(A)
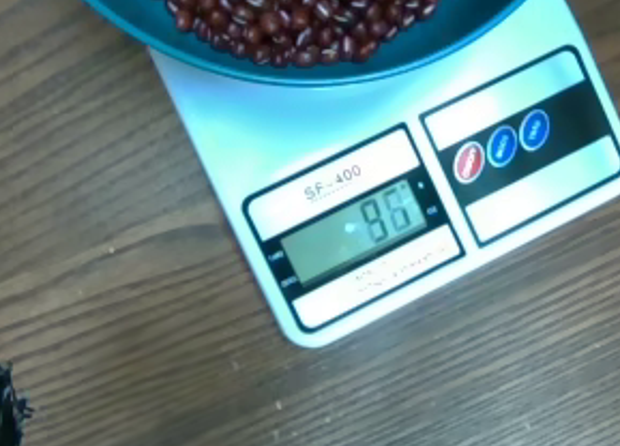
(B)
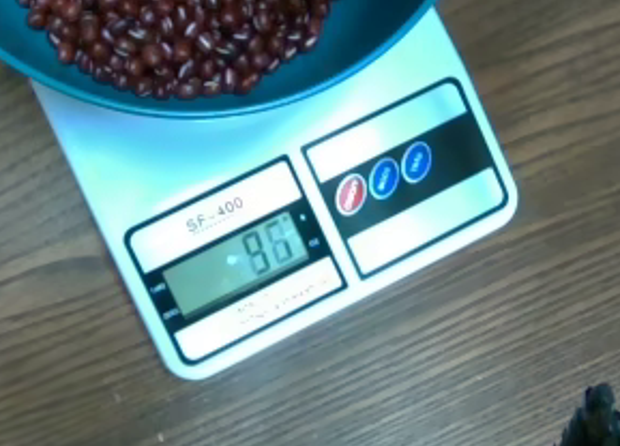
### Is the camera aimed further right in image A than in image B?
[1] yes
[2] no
[2] no

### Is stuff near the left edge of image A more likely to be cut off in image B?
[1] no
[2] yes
[2] yes

